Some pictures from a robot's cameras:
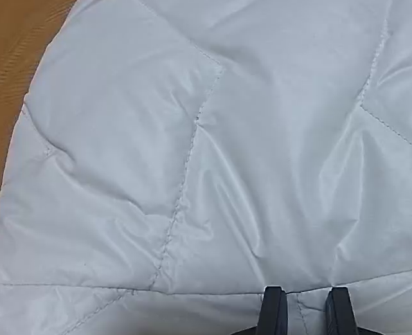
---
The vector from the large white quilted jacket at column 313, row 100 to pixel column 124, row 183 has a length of 3.0 in.
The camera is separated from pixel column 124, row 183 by 5.6 in.
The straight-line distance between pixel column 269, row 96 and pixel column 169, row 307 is 3.3 in.
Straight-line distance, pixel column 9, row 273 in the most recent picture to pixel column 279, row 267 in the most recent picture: 4.1 in.
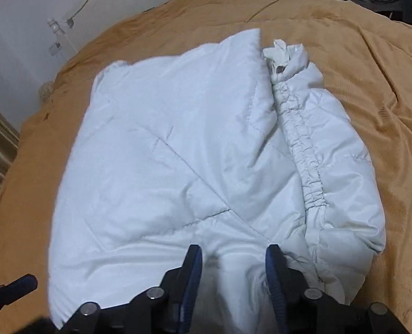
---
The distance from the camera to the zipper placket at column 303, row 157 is 5.2 in.
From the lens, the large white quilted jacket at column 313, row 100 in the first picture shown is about 5.5 in away.
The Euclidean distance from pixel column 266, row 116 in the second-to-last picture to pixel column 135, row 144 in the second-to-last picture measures 1.9 in.
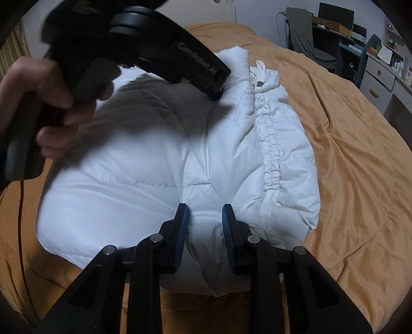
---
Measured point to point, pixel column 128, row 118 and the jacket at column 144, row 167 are 2.5 in apart.
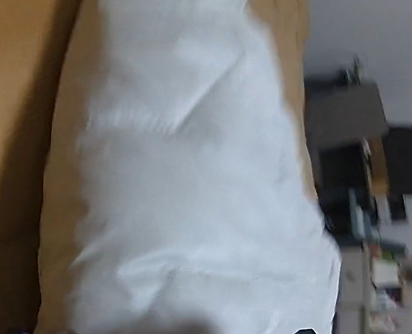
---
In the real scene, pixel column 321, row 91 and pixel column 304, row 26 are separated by 24.1 in, point to point.
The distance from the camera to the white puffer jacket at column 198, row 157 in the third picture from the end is 6.0 in.
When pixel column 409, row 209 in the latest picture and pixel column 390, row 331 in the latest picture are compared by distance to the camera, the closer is pixel column 390, row 331 in the latest picture.
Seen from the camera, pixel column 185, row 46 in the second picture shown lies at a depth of 21.7 in.
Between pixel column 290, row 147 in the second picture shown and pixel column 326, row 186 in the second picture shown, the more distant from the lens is pixel column 290, row 147 in the second picture shown.
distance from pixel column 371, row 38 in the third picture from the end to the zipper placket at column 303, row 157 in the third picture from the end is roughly 13.8 in
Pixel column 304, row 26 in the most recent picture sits 55.0 in from the camera.
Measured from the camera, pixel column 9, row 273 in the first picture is 5.5 in away.
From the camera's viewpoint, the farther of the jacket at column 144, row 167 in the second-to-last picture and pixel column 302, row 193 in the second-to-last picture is the jacket at column 144, row 167 in the second-to-last picture.
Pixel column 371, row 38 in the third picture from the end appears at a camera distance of 10.7 in.
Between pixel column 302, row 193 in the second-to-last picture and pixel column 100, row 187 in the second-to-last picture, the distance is 6.5 in.
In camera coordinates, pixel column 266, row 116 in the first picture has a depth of 5.6 in.
